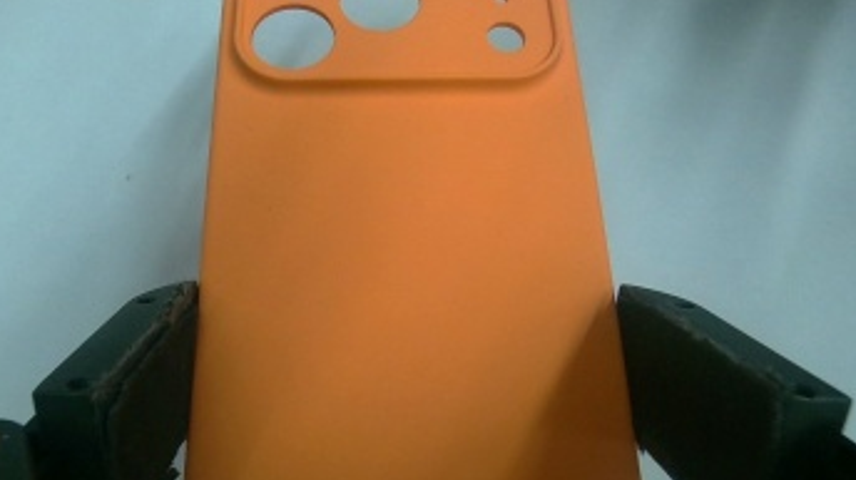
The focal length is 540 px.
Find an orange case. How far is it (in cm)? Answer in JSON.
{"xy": [414, 451], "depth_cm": 7.8}
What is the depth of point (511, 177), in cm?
9.0
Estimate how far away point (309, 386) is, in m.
0.08
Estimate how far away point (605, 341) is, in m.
0.08
